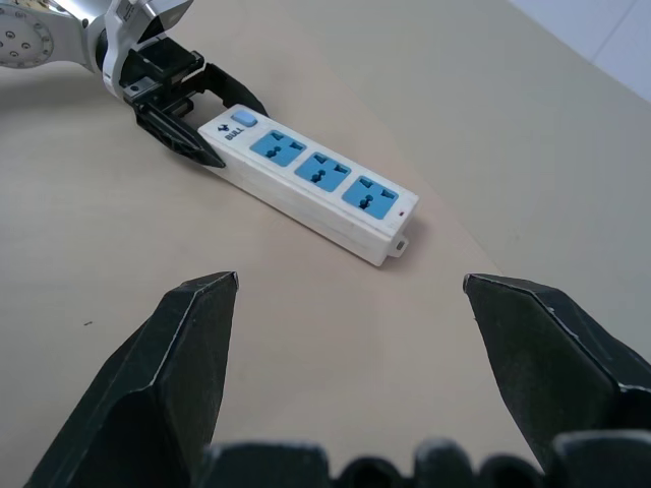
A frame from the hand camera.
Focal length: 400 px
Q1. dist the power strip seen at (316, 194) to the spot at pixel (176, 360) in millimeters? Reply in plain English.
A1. Straight line: 240 mm.

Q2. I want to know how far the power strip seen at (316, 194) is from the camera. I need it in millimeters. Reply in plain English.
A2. About 296 mm.

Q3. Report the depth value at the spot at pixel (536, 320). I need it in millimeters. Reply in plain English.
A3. Close to 73 mm.

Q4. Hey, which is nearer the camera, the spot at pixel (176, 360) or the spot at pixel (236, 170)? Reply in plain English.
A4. Going with the spot at pixel (176, 360).

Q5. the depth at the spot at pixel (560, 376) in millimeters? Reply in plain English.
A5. Roughly 67 mm.

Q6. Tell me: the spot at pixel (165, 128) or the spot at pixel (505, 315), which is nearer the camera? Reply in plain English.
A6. The closer one is the spot at pixel (505, 315).

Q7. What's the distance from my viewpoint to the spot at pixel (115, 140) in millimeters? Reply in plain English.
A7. Approximately 339 mm.

